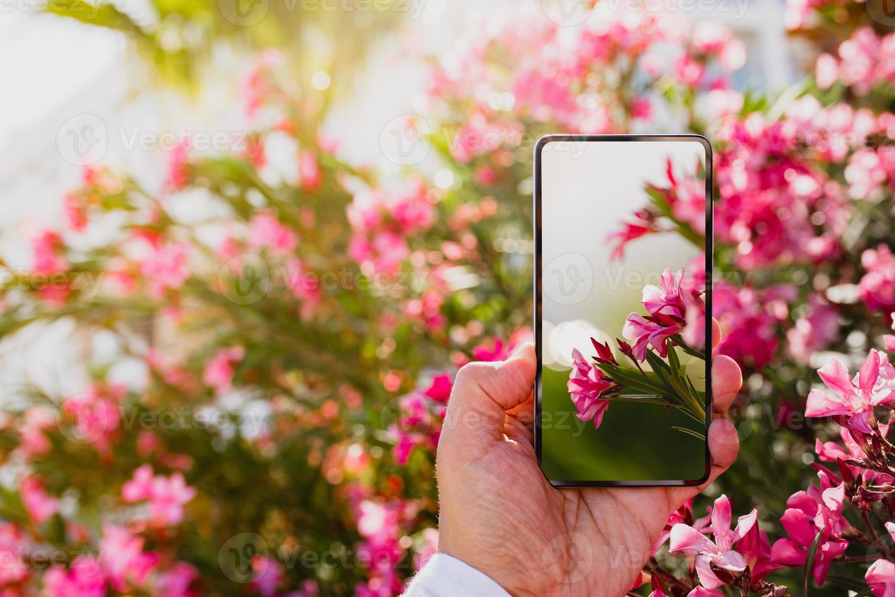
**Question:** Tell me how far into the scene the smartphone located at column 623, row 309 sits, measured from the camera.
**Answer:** 36.9 centimetres.

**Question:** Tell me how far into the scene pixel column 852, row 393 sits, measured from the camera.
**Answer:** 29.2 centimetres.

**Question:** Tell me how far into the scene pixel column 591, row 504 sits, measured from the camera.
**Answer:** 37.9 centimetres.

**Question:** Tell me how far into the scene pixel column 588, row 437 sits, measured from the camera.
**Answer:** 36.8 centimetres.

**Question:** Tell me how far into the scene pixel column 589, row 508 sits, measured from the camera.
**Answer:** 37.9 centimetres.

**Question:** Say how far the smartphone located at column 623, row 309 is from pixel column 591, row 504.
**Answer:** 9.2 centimetres.

